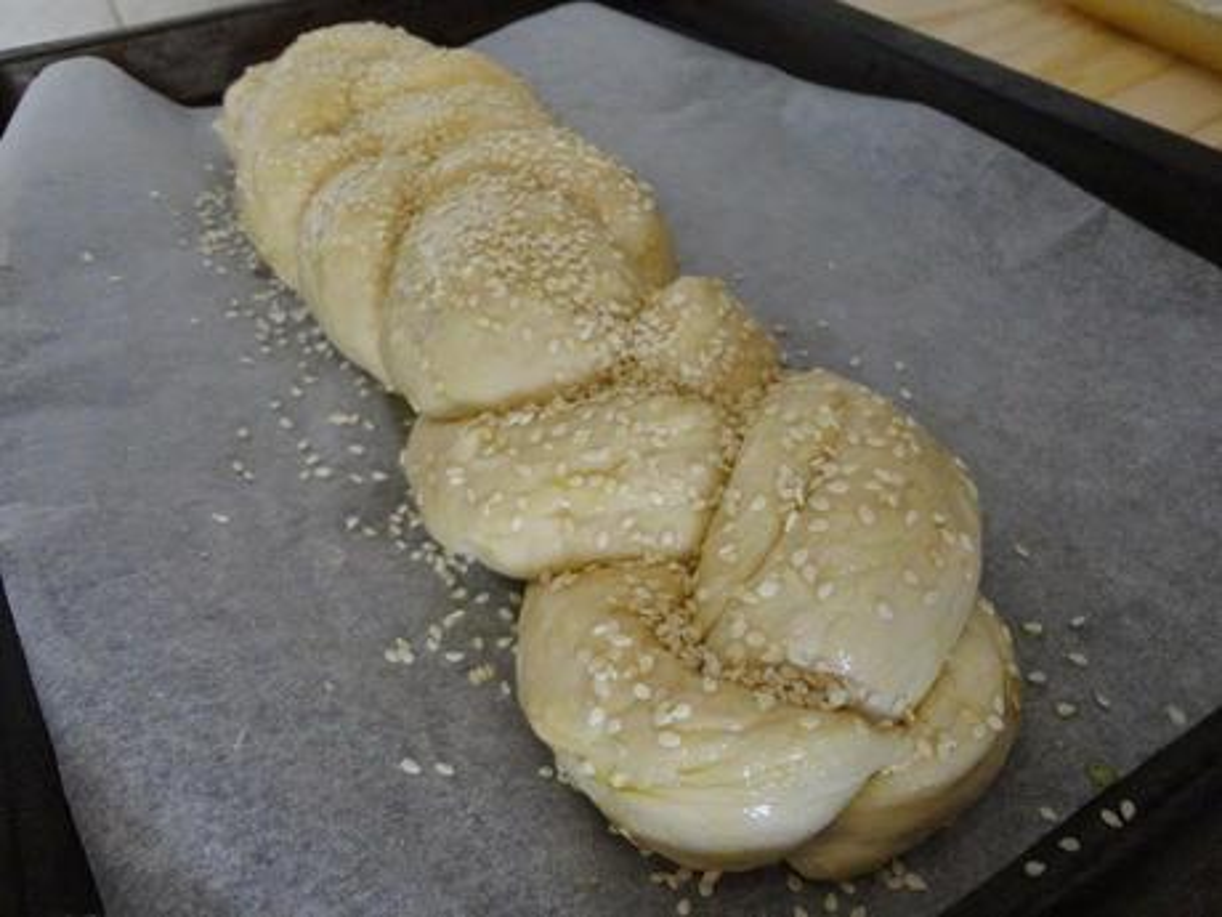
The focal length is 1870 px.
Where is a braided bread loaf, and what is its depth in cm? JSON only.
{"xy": [636, 471], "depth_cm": 44.8}
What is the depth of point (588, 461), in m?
0.45
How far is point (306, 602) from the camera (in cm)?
49.3
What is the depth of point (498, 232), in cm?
51.2
